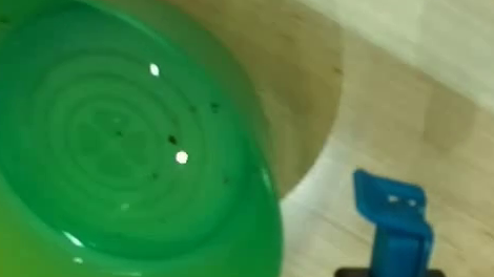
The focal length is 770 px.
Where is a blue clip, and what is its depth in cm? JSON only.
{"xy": [388, 199], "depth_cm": 16.4}
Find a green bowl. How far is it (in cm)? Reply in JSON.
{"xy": [52, 128], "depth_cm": 24.3}
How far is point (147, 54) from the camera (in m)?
0.223
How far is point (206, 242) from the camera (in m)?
0.246
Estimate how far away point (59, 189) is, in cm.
25.4
